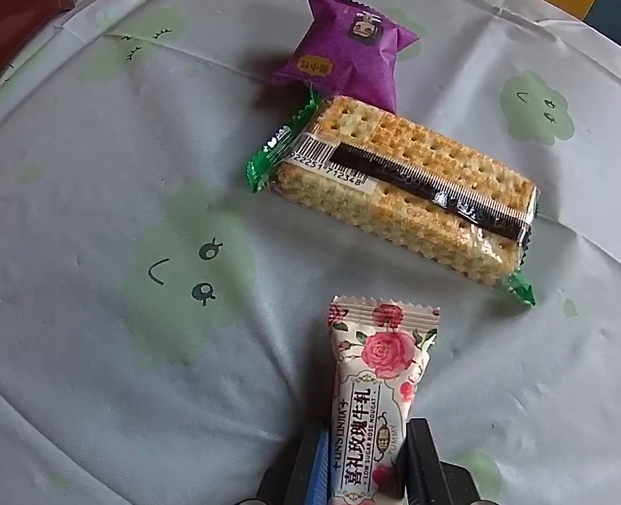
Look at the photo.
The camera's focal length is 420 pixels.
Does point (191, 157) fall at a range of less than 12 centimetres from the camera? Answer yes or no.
No
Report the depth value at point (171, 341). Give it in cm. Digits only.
12.5
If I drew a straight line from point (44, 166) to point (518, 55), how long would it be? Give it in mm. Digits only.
257
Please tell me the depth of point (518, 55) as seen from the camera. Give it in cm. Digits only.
21.3
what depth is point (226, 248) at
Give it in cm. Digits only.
14.2
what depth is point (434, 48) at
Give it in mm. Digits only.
206
